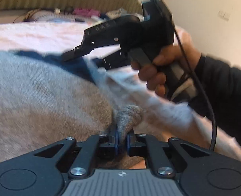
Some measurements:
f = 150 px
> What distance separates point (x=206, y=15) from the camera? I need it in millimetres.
1545 mm
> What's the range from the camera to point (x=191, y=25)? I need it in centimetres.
173 cm
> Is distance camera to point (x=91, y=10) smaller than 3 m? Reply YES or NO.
YES
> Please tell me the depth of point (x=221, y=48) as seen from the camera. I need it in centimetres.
156 cm
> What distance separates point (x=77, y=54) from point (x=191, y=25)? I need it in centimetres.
207 cm
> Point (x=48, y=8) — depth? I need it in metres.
1.07 m
